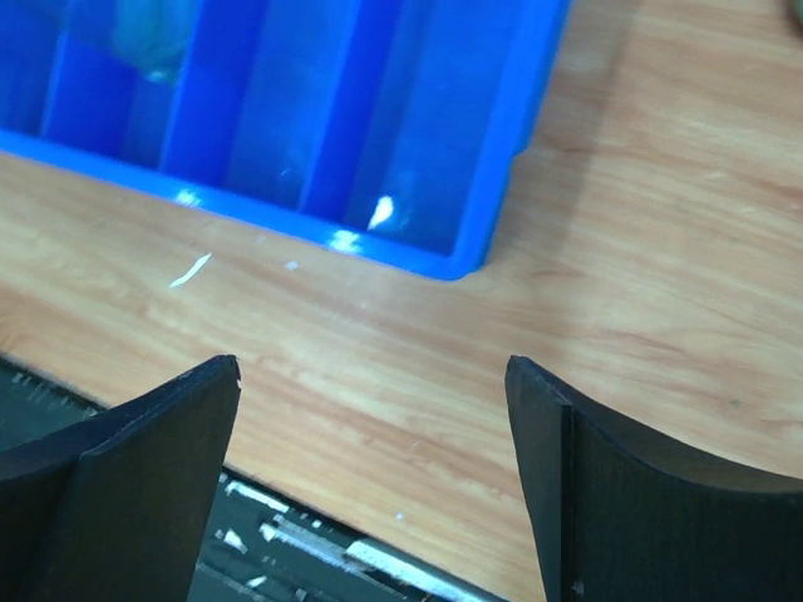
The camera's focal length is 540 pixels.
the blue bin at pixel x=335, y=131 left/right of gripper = Left.
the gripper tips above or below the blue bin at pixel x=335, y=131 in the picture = Below.
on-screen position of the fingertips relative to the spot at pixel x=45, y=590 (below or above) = Above.
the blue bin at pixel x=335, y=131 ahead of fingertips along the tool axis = 6 inches.
